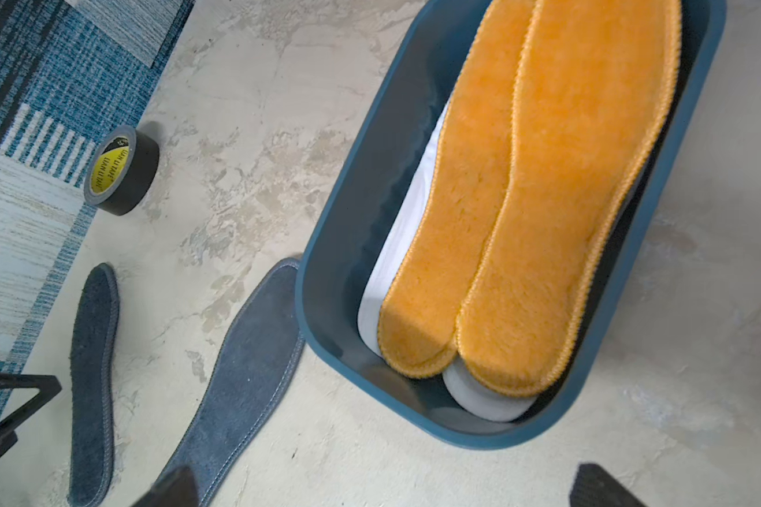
With col = int(2 * x / width), which index would the orange-yellow insole at column 601, row 54 get, column 0 or column 1?
column 1

If the camera image were accidentally flipped horizontally twice, which side of the gripper would the orange-yellow insole at column 601, row 54 be on, left or right?
right

